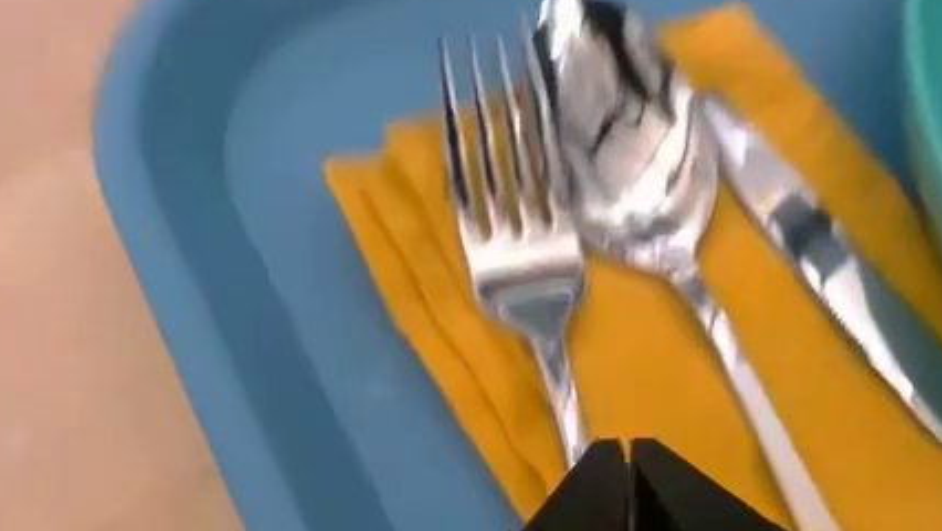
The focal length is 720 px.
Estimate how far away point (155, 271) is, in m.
0.142
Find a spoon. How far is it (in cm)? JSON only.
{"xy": [637, 142], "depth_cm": 15.9}
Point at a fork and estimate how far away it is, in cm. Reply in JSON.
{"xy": [518, 237], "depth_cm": 15.4}
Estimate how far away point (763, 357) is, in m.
0.157
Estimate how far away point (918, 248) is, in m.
0.169
